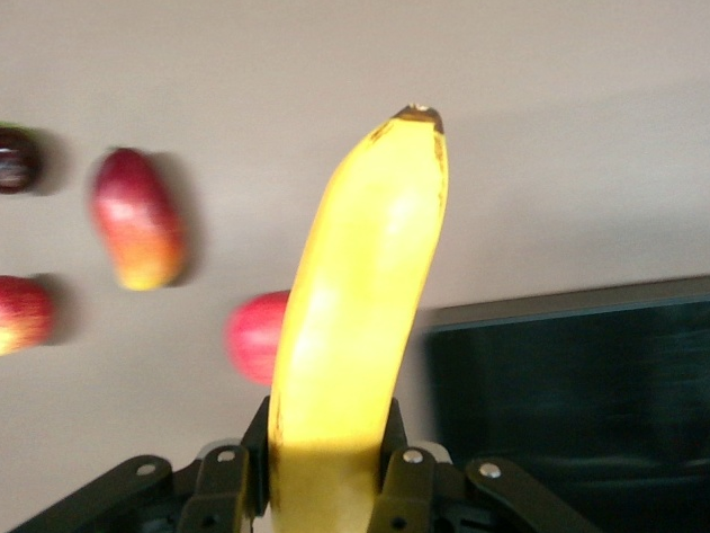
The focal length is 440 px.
What's the range from the camera to the banana at <359, 322>? I need it in mm. A rough figure will do. Digits only.
=> 126
What's the camera depth reading for the box at <578, 401>? I need it in mm. A rough figure will do. Digits only.
=> 345
I want to know how far the box at <578, 401> is from the banana at <359, 322>. I need it in mm. A rough figure will do. Digits only.
=> 297
Of pixel <468, 80> and pixel <136, 307>, which lies nearer to the camera?
=> pixel <468, 80>
what is distance of pixel <204, 380> to the camera
I need it in mm. A rough figure will do. Digits only.
=> 416
Let me know the depth of pixel <666, 352>. I need it in mm. A rough figure will do. Digits only.
=> 328
